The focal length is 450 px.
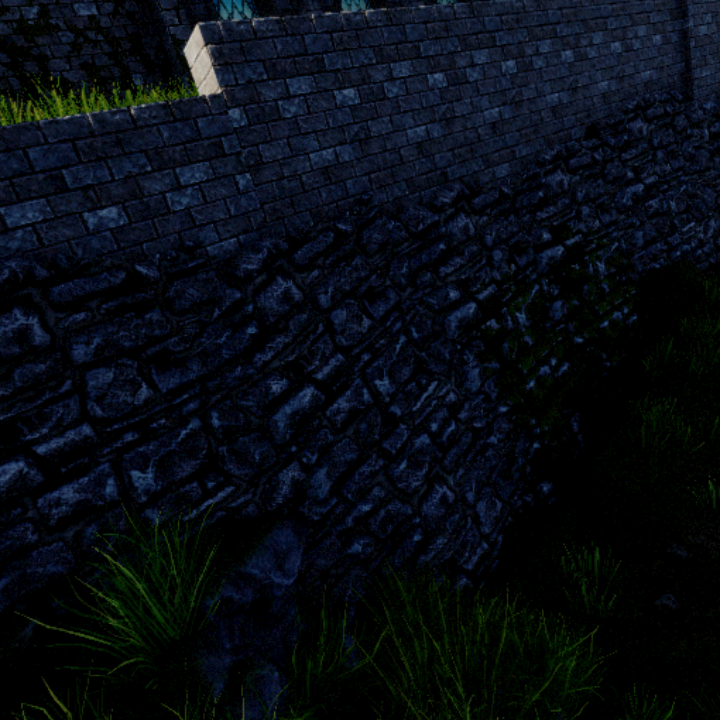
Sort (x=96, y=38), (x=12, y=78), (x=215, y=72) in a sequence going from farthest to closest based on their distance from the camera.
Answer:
(x=96, y=38) > (x=12, y=78) > (x=215, y=72)

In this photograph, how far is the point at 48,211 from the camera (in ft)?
12.0

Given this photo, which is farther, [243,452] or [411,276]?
[411,276]

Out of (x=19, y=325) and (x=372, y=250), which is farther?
(x=372, y=250)

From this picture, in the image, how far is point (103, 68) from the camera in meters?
7.71

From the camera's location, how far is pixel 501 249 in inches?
268

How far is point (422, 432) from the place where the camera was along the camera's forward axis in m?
5.55

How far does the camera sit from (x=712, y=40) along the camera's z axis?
10.3m

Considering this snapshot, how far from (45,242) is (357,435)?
353 cm

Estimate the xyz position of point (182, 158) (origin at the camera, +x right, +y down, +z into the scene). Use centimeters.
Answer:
(-170, -190, 427)

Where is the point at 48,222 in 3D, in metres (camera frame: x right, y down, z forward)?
(-2.62, -1.15, 3.65)

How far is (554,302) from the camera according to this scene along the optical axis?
731 cm

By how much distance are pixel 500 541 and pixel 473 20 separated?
273 inches

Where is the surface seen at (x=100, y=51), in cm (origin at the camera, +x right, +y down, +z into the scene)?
(-447, -528, 767)

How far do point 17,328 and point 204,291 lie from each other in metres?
1.59

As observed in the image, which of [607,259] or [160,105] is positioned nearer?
[160,105]

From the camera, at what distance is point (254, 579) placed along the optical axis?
3.65 meters

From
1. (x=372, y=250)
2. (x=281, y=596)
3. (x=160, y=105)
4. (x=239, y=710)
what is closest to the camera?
(x=239, y=710)

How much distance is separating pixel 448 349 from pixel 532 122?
399 cm

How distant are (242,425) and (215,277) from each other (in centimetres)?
151

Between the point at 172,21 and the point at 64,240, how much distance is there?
21.3 ft

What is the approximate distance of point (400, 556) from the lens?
468 cm

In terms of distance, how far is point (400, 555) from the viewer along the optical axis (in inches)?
204
